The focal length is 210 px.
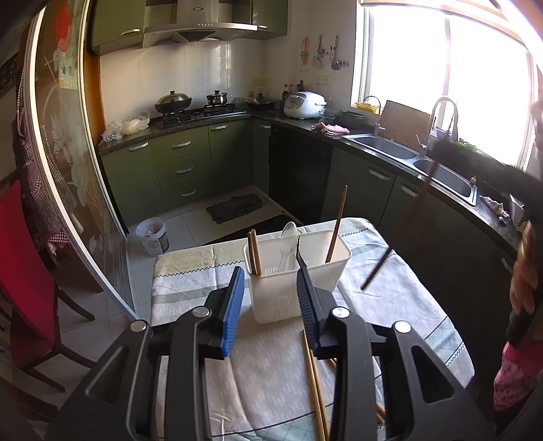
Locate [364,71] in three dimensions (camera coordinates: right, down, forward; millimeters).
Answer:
(764, -1216, 1232)

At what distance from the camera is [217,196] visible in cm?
197.5

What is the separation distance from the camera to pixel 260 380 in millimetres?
264

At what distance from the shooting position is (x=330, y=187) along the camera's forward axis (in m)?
1.215

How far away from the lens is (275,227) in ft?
5.480

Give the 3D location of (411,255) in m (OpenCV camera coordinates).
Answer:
(0.703, 0.167, 0.858)

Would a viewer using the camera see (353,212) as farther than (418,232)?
Yes

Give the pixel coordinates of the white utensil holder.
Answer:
(295,271)

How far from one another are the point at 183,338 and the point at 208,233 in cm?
161.4

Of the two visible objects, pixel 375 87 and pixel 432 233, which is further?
pixel 375 87

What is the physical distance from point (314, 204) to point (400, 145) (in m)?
0.738

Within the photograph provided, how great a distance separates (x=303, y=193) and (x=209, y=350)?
144.1 cm

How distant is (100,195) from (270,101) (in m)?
1.620

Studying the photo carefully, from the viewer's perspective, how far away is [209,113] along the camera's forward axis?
1592mm

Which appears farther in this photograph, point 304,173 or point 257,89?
point 257,89

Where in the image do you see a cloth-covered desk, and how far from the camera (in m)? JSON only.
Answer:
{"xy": [390, 305], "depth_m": 0.369}

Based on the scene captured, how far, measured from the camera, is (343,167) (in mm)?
1072

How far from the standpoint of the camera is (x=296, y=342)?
1.054 feet

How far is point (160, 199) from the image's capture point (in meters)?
1.585
